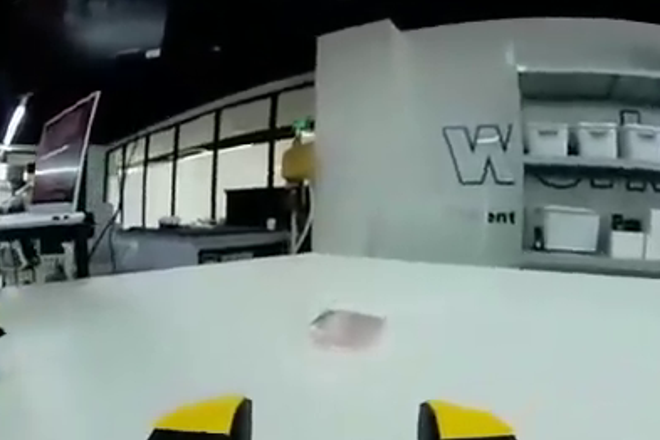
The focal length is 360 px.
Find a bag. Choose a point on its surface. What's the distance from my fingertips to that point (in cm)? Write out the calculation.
Where the fingertips would meet: at (352, 385), depth ≈ 12.8 cm
Bag: at (348, 326), depth ≈ 37.4 cm
Ahead = object depth - fingertip depth = 37.4 - 12.8 = 24.6 cm
Right of the fingertips ≈ 1.6 cm
Down from the fingertips ≈ 3.8 cm
Total distance = √(ahead² + right² + down²) = √(24.6² + 1.6² + 3.8²) = 24.9 cm
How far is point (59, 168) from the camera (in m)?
0.590
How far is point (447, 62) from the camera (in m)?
2.522
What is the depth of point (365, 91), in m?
2.787
